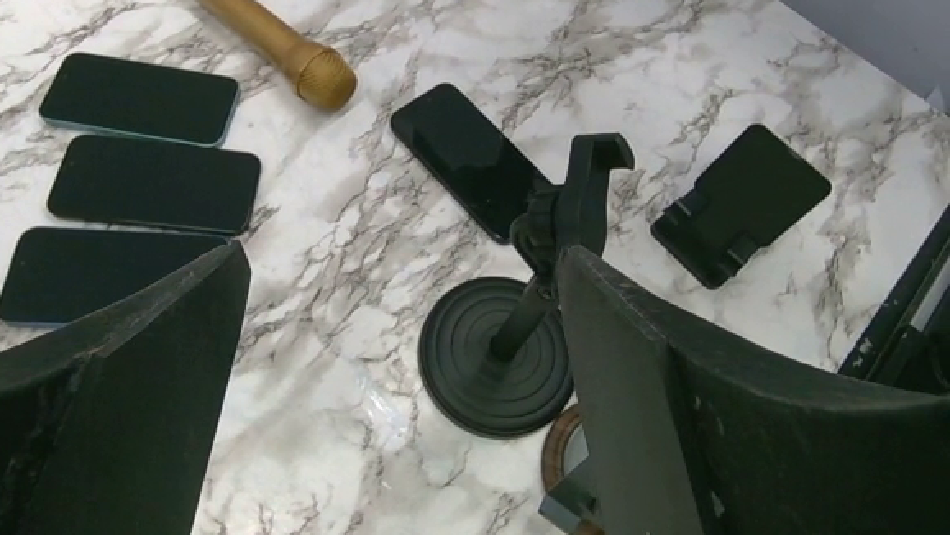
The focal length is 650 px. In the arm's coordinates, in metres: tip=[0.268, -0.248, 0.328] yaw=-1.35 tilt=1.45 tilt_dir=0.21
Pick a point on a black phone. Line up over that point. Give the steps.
Black phone: pixel (114, 181)
Going straight down, the gripper lands at: (368, 475)
Offset right in the image ≈ -0.203 m
Offset up in the image ≈ 0.197 m
Image right, in the arm's axes = (cos(yaw), sin(yaw)) = (cos(-1.35), sin(-1.35)) = (0.219, -0.976)
Image up, in the arm's axes = (-sin(yaw), cos(yaw)) = (0.976, 0.219)
Move = offset right × image right + offset up × image up = -0.203 × (0.219, -0.976) + 0.197 × (0.976, 0.219) = (0.148, 0.241) m
Target = tip + move = (0.268, -0.248) + (0.148, 0.241) = (0.416, -0.007) m
Length of the move = √(0.148² + 0.241²) = 0.283 m
Lined up to begin with (within 0.02 m)? 0.283 ≥ 0.02, so no
